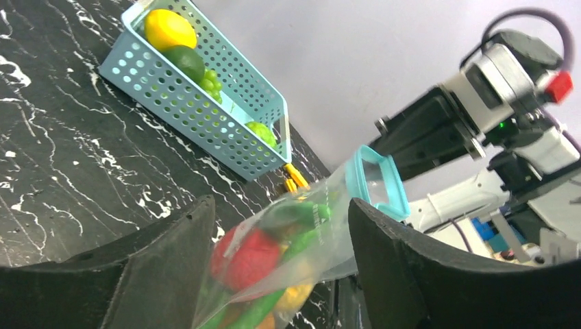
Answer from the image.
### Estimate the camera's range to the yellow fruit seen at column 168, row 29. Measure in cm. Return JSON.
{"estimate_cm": 44.9}

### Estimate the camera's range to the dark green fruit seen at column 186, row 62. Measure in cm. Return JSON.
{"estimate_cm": 43.4}

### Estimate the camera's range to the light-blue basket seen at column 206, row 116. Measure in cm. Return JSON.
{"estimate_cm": 41.2}

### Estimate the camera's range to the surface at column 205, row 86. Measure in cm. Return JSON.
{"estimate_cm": 47.4}

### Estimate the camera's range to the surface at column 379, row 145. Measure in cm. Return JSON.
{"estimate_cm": 31.5}

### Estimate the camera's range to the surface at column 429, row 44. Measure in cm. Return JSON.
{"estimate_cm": 73.5}

